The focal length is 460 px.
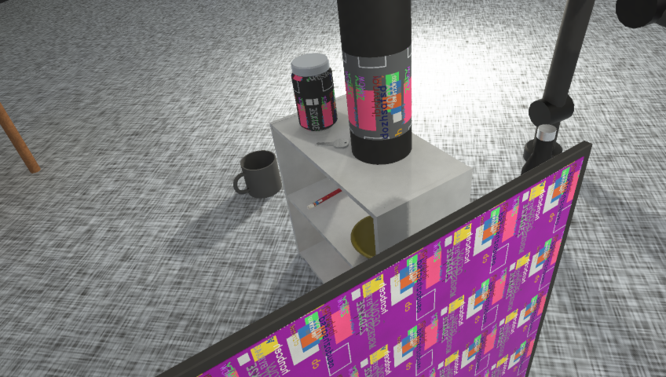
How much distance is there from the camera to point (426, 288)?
351 millimetres

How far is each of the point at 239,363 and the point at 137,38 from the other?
7.748ft

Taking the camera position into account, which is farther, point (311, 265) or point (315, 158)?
point (311, 265)

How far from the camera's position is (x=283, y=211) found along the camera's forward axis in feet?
3.502

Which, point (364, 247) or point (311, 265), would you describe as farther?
point (311, 265)

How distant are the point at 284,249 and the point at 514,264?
0.618 metres

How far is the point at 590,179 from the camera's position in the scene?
1.040 m

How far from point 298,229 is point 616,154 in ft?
2.618

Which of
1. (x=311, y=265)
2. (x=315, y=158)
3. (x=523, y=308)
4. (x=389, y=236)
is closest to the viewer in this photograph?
(x=523, y=308)

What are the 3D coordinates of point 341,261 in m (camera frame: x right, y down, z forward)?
(0.016, 0.145, 0.912)

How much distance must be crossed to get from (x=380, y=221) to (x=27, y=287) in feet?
2.715

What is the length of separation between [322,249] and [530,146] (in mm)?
575

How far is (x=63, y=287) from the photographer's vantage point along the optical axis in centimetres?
95.0

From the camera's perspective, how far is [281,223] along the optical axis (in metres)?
1.035

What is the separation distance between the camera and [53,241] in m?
1.072

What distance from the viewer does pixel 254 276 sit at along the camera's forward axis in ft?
3.005

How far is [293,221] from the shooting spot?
2.930 ft

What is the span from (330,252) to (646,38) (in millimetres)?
1461

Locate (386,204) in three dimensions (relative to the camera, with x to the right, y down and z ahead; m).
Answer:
(0.066, 0.020, 0.565)

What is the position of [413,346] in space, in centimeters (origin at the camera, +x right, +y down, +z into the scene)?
(6.8, 13.4, 38.5)

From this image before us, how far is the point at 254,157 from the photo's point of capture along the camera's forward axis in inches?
44.87

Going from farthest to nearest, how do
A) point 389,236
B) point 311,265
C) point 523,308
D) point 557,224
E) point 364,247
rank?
point 311,265 → point 364,247 → point 389,236 → point 523,308 → point 557,224

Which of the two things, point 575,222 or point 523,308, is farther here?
point 575,222
